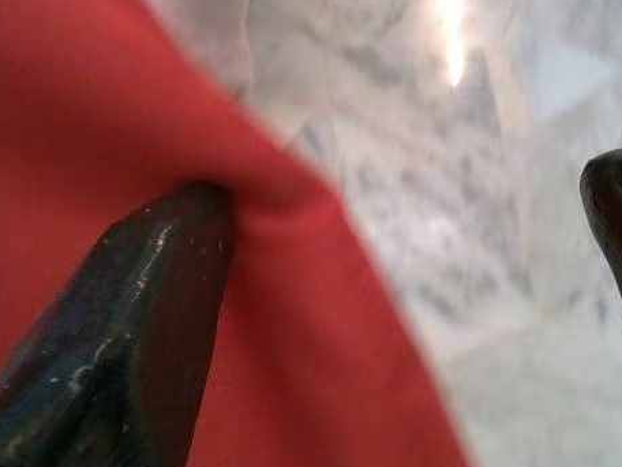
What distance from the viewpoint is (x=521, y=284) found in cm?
87.3

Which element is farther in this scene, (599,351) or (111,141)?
(599,351)

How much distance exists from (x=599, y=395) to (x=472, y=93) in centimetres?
53.6

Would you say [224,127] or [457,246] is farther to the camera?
[457,246]

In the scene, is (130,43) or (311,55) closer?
(130,43)

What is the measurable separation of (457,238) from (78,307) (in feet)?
2.786

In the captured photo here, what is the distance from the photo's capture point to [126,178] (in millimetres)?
93

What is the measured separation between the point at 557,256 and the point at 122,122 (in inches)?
36.23

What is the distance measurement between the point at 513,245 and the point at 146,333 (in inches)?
35.17

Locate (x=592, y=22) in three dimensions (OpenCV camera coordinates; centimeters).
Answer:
(54.1, -40.5, 100.2)

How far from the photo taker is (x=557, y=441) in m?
0.828

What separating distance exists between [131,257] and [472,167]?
888mm

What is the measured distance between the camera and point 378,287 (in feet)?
0.348

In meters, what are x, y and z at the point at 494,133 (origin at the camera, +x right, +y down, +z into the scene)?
(0.314, -0.172, 0.919)

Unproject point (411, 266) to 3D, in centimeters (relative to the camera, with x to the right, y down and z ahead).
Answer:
(15.6, 5.1, 85.1)

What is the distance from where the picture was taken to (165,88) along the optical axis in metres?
0.087

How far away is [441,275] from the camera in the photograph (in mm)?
855

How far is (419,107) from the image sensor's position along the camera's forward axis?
2.973 feet

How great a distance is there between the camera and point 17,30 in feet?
0.268

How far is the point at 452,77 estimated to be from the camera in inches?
36.49

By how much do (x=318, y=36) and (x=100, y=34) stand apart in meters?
0.869
